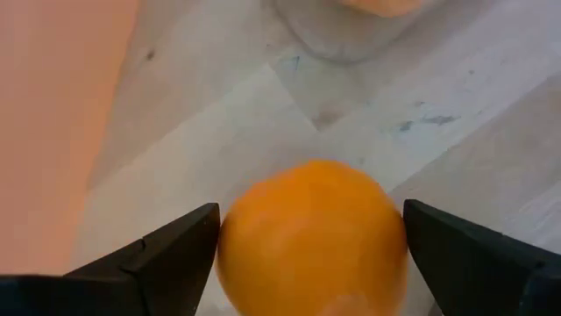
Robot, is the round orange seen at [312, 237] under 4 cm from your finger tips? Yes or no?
Yes.
